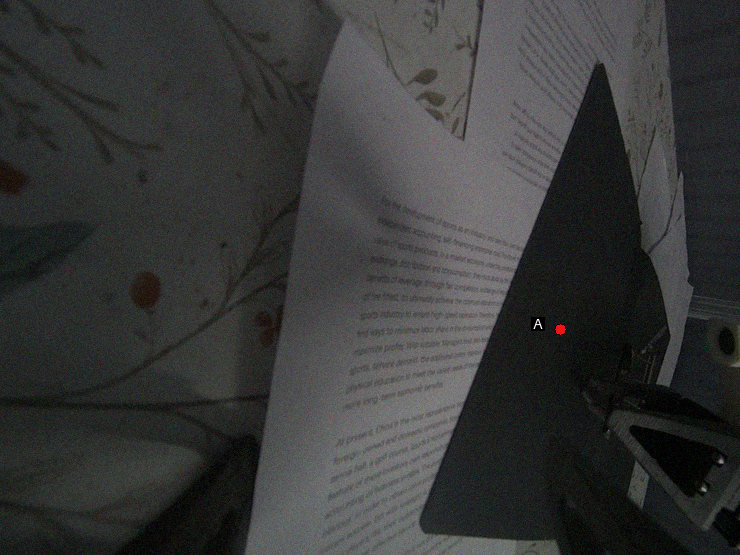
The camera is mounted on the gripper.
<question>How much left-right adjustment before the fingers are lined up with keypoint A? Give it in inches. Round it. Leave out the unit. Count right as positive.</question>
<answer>+5</answer>
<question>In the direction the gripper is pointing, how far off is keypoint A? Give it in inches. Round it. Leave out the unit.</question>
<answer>5</answer>
